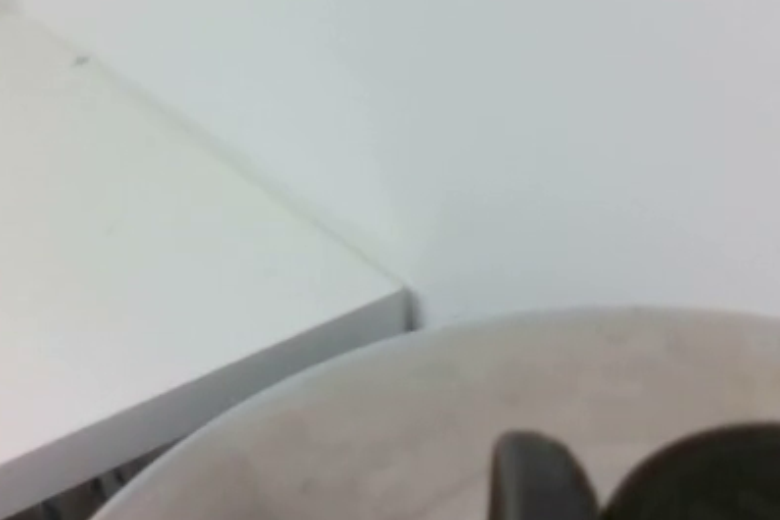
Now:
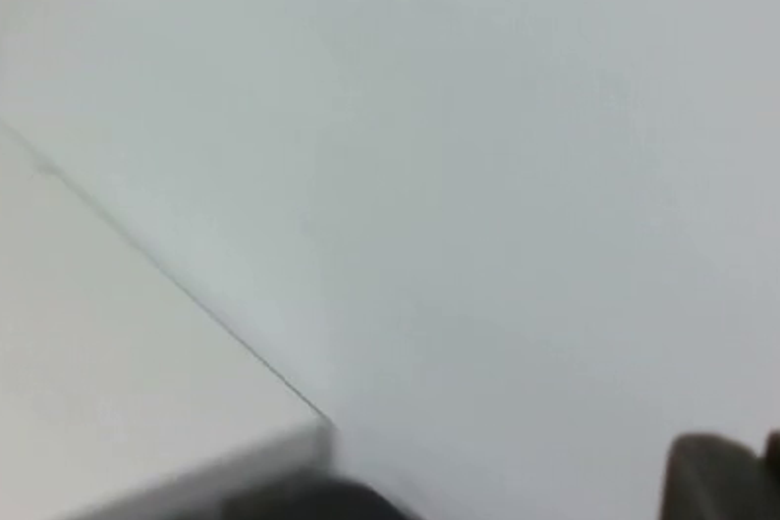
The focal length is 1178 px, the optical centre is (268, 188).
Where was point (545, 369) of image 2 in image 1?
[675, 174]
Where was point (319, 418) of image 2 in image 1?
[401, 289]
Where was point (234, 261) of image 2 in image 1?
[294, 119]
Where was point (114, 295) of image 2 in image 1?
[167, 177]
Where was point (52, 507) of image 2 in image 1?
[100, 400]
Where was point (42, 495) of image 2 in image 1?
[88, 389]
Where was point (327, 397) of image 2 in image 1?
[412, 259]
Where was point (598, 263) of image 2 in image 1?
[737, 19]
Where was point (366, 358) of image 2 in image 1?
[452, 203]
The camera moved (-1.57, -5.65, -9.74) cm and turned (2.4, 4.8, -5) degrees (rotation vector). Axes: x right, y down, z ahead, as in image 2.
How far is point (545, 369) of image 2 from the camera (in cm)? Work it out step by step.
Same point in image 1: (675, 174)
Lens distortion: small
Corrected for the turn = (675, 174) rotated by (-2.4, -4.8, 5) degrees = (565, 254)
Parallax in y = 254 − 369 = -115 px
Pixels from centre = 254 − 188 = 66 px
Depth = (focal length × move down − pixels from centre × move ahead) ÷ parallax = (1178 × (-5.65) − 66 × (-9.74)) ÷ (-115) = (-6655.7 − (-642.84)) ÷ (-115) = -6012.86 ÷ (-115) = 52.3 cm
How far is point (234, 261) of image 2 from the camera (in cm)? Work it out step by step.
Same point in image 1: (294, 119)
Lens distortion: small
Corrected for the turn = (294, 119) rotated by (-2.4, -4.8, 5) degrees = (199, 167)
Parallax in y = 167 − 261 = -94 px
Pixels from centre = 167 − 188 = -21 px
Depth = (focal length × move down − pixels from centre × move ahead) ÷ parallax = (1178 × (-5.65) − (-21) × (-9.74)) ÷ (-94) = (-6655.7 − 204.54) ÷ (-94) = -6860.24 ÷ (-94) = 73.0 cm
